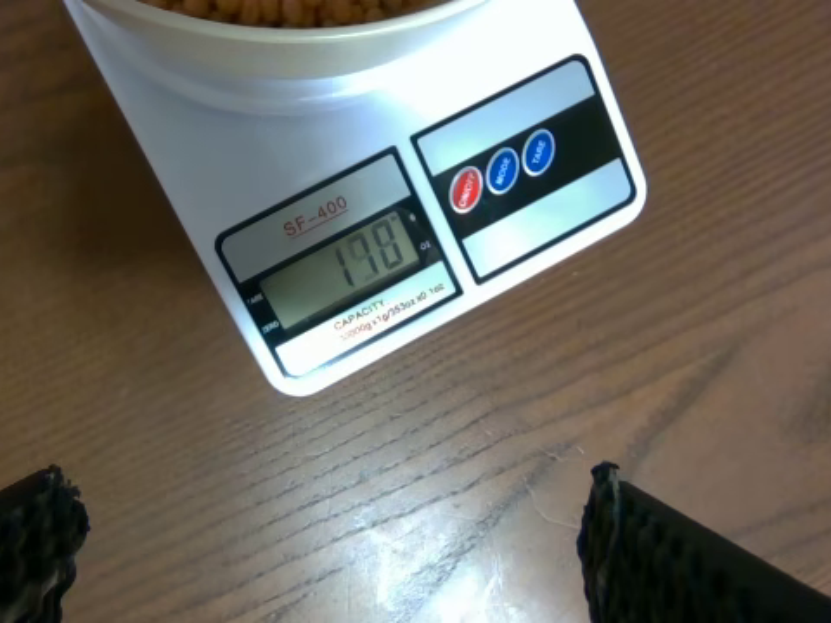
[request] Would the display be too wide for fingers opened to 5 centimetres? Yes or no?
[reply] no
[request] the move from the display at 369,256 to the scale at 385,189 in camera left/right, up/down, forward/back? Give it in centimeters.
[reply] right by 0.5 centimetres, up by 2.2 centimetres and back by 0.3 centimetres
